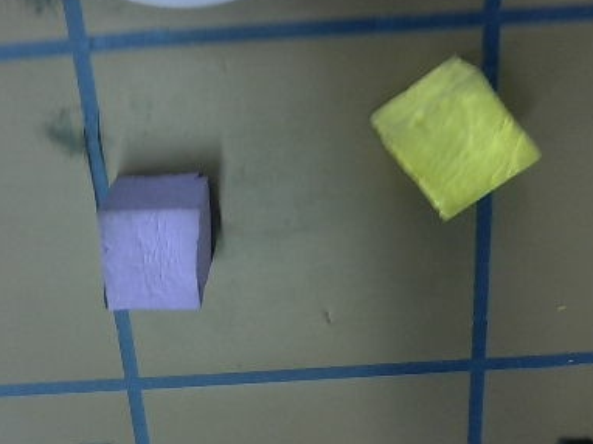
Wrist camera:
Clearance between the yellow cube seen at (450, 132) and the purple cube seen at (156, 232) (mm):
102
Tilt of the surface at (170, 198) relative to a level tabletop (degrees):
89
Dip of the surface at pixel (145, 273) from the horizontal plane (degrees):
4
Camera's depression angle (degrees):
68
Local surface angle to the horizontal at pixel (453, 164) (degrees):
1
